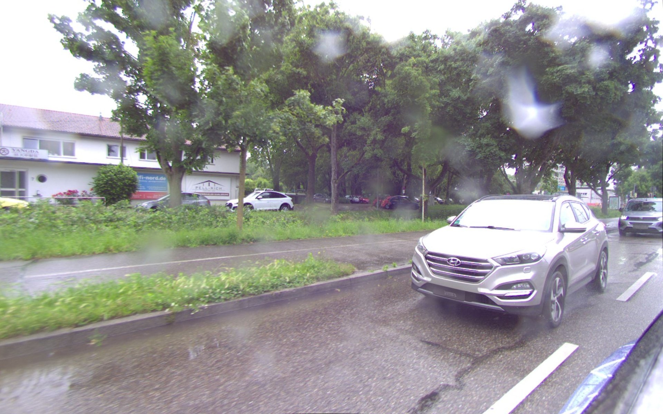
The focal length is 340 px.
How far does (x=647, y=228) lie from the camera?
16.0 meters

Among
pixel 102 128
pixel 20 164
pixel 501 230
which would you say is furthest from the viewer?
pixel 102 128

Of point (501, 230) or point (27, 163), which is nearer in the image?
point (501, 230)

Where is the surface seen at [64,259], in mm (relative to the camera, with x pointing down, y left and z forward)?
(1093, 5259, 6849)

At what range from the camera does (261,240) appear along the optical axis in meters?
9.82

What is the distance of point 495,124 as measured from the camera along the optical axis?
2059 centimetres

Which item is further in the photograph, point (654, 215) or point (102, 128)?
point (102, 128)

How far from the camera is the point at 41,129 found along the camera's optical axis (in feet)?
96.1

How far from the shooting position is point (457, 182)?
58.0 m

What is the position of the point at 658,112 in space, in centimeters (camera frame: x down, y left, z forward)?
(-638, -2430, 2514)

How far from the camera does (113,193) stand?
23.7m

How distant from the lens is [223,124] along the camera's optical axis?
845 centimetres

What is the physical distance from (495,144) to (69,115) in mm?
39912

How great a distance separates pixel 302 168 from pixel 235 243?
154ft

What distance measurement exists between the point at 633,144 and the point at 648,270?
26002 millimetres

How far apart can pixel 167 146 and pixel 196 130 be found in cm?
975

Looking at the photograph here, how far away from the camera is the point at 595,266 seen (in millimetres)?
5320

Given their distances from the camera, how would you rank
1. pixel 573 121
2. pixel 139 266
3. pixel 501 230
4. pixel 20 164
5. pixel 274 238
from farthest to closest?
pixel 20 164
pixel 573 121
pixel 274 238
pixel 139 266
pixel 501 230

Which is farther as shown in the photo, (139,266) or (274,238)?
(274,238)

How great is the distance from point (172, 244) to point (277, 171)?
162 ft

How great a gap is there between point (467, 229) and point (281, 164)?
178 ft

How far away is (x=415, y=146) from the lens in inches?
632

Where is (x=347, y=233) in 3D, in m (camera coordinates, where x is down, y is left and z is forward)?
(1.06, -0.72, 12.25)
